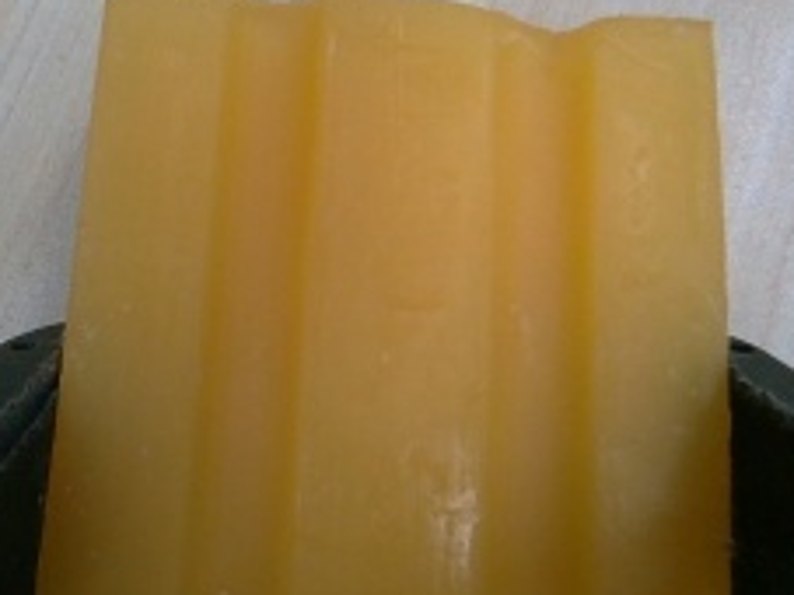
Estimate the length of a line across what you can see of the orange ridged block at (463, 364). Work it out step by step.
Actual size ≈ 6.3 cm
Edge pixels: (64, 364), (722, 364)
Size in the image = 722 − 64 = 658 px
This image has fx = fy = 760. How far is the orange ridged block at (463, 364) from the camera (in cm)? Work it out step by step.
Distance = focal length × actual size / size in the image = 760 × 6.3 / 658 = 7.3 cm
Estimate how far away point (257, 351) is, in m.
0.071
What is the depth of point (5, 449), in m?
0.069
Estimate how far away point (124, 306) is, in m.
0.073
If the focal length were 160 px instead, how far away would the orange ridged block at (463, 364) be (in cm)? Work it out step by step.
Distance = focal length × actual size / size in the image = 160 × 6.3 / 658 = 1.5 cm
